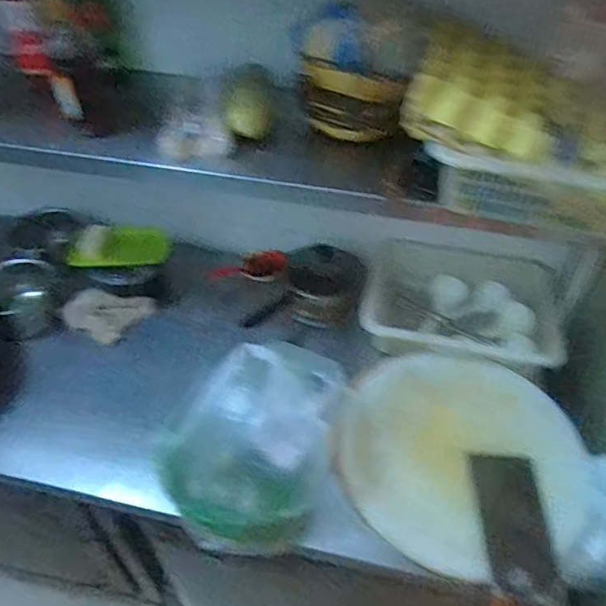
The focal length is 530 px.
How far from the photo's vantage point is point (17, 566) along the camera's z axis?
144.5 cm

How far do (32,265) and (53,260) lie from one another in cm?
3.9

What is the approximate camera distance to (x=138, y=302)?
1.090m

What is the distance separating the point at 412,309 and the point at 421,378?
0.568 ft

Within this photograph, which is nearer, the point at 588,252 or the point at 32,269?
the point at 588,252

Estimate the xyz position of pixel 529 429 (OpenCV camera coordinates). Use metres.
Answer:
(0.365, 0.204, 0.856)

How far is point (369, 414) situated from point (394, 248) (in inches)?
16.45

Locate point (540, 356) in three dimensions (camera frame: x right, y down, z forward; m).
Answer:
(0.431, 0.097, 0.958)

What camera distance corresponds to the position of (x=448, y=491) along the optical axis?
793mm

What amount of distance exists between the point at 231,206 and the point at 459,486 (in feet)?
2.429

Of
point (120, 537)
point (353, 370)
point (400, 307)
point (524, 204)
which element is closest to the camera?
point (524, 204)

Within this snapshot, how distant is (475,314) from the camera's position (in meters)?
1.069

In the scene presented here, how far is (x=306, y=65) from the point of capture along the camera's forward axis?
2.436 ft

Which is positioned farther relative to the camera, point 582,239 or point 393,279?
point 393,279

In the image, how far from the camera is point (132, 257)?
3.622 feet

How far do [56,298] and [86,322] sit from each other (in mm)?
81

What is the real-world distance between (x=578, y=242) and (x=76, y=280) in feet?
3.233

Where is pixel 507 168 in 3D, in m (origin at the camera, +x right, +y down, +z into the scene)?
(0.239, -0.157, 0.608)

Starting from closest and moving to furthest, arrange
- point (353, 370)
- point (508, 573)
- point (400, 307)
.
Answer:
1. point (508, 573)
2. point (353, 370)
3. point (400, 307)

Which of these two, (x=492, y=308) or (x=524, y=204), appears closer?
(x=524, y=204)

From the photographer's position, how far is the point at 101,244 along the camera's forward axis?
3.545 feet

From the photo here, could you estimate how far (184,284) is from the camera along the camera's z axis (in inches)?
44.16

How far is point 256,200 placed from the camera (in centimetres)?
116.5
